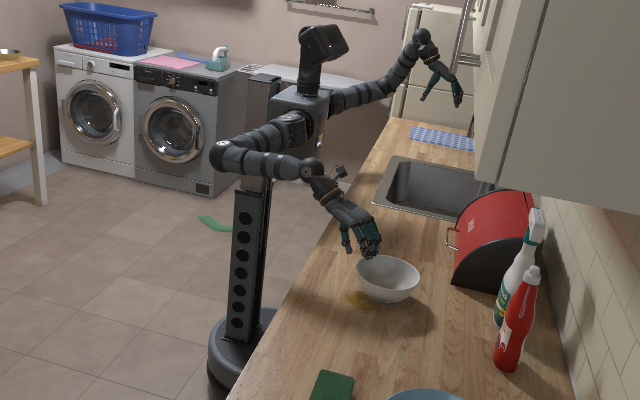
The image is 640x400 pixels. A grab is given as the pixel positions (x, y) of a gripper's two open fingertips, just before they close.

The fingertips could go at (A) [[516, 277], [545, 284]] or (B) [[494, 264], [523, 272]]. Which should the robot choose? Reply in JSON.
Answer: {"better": "A", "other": "misses"}

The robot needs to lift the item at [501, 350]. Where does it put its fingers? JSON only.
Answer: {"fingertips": [[512, 278], [549, 288]]}

